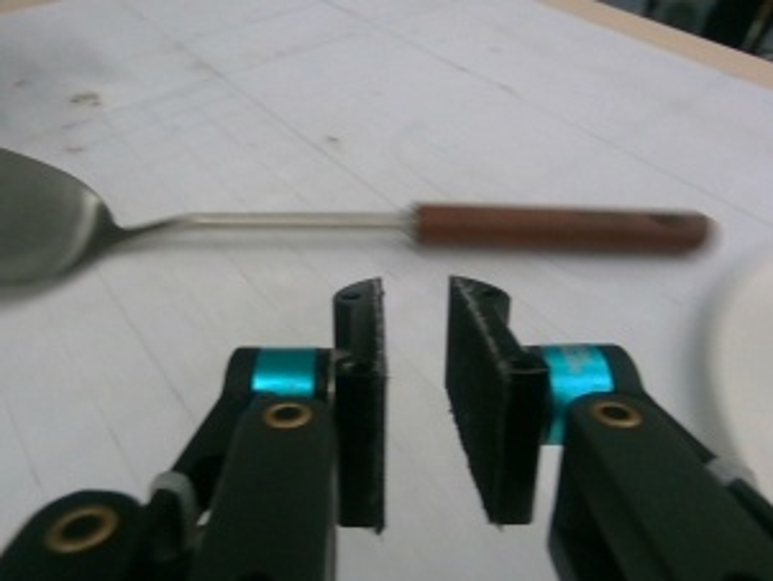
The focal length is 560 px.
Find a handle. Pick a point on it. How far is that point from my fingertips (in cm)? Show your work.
Where the fingertips would meet: at (401, 349), depth ~ 11.2 cm
Handle: at (451, 223), depth ~ 22.5 cm
Forward = object depth - fingertip depth = 22.5 - 11.2 = 11.3 cm
Right of the fingertips ~ 2.9 cm
Down from the fingertips ~ -4.2 cm
Total distance = sqrt(forward**2 + right**2 + down**2) = sqrt(11.3**2 + 2.9**2 + (-4.2)**2) = 12.4 cm
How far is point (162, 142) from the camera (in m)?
0.30
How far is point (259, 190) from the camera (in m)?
0.27
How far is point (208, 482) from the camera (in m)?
0.07
